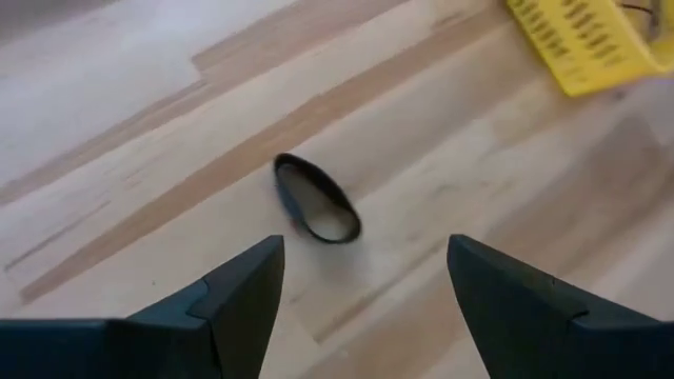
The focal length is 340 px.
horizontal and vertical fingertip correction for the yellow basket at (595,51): 13.7 centimetres to the right / 6.6 centimetres up
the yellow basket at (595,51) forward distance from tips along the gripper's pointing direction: 11.4 centimetres
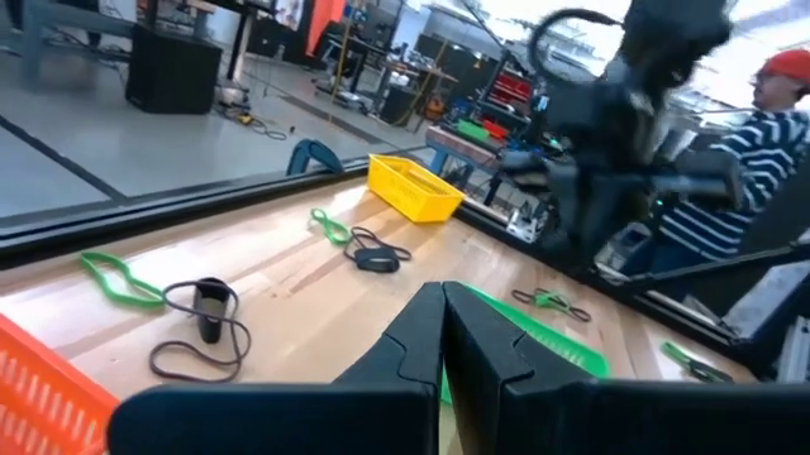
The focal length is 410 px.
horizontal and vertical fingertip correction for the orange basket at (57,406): 16.3 centimetres to the left / 7.7 centimetres down
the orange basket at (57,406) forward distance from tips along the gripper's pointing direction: 4.3 centimetres
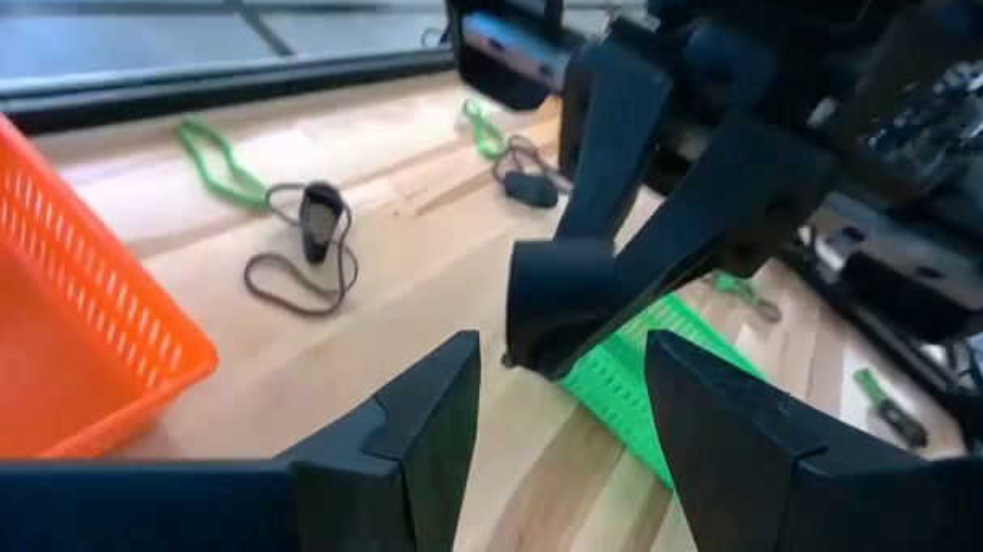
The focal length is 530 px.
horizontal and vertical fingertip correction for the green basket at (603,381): 4.1 centimetres to the right / 12.8 centimetres down
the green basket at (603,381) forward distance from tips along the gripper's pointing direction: 19.2 centimetres
